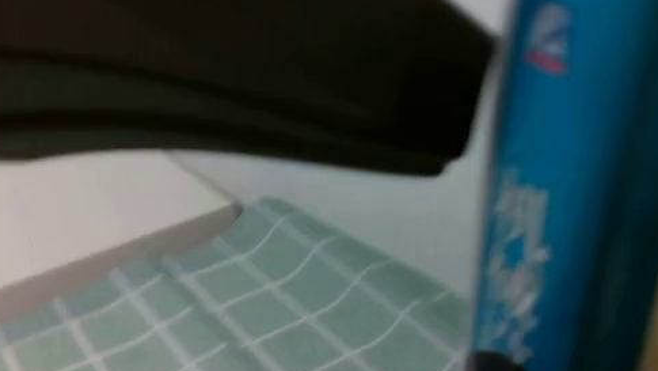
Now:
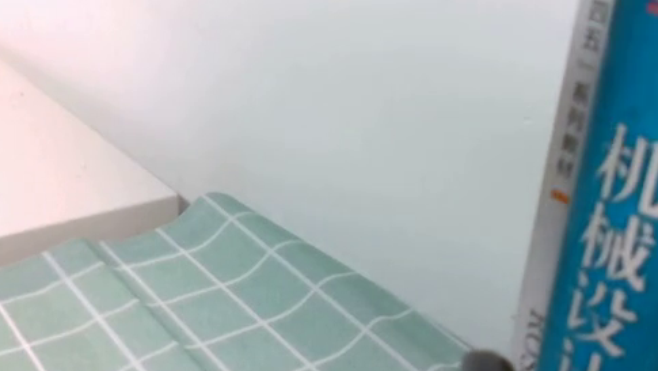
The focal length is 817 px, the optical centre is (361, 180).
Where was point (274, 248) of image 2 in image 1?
[318, 245]
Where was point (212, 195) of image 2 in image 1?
[264, 200]
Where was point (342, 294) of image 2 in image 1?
[381, 282]
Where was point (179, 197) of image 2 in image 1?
[236, 205]
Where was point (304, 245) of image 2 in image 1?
[346, 239]
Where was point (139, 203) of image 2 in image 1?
[197, 215]
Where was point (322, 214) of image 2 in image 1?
[358, 207]
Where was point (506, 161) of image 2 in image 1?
hidden
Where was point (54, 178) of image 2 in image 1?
[121, 202]
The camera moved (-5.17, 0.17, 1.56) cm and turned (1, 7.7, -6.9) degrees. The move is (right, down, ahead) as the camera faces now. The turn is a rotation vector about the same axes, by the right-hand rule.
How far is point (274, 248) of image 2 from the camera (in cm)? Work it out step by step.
Same point in image 1: (318, 245)
Lens distortion: small
Without the rotation = (318, 245) rotated by (-1, -7.7, 6.9) degrees = (198, 248)
Disparity in x = 198 − 274 = -76 px
Pixels from centre = 198 − 361 = -163 px
Depth = (focal length × move right − pixels from centre × move ahead) ÷ disparity = (817 × (-5.17) − (-163) × 1.56) ÷ (-76) = (-4223.89 − (-254.28)) ÷ (-76) = -3969.61 ÷ (-76) = 52.2 cm
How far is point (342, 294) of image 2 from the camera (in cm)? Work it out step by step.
Same point in image 1: (381, 282)
Lens distortion: small
Without the rotation = (381, 282) rotated by (-1, -7.7, 6.9) degrees = (258, 292)
Disparity in x = 258 − 342 = -84 px
Pixels from centre = 258 − 361 = -103 px
Depth = (focal length × move right − pixels from centre × move ahead) ÷ disparity = (817 × (-5.17) − (-103) × 1.56) ÷ (-84) = (-4223.89 − (-160.68)) ÷ (-84) = -4063.21 ÷ (-84) = 48.4 cm
